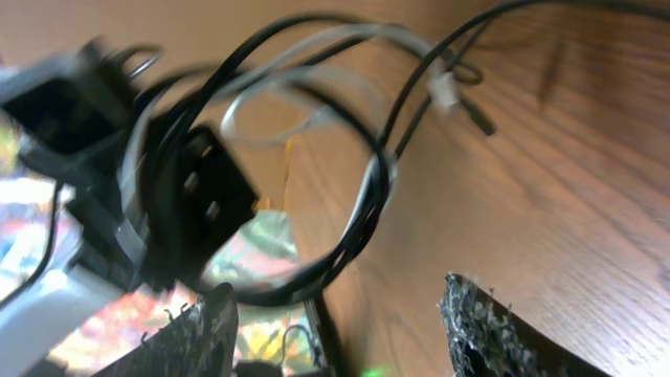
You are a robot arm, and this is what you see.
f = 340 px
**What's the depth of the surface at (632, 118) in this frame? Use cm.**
Its depth is about 16.5 cm.

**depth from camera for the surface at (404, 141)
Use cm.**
Around 36.8 cm.

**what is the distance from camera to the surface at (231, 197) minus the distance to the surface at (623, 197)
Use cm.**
Around 5.1 cm deeper.

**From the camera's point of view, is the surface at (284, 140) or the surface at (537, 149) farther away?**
The surface at (284, 140) is deeper.

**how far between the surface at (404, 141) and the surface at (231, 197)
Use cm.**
I'd say 21.3 cm.

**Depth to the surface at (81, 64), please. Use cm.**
16.2 cm from the camera.

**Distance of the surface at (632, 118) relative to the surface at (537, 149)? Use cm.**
5.3 cm or so.

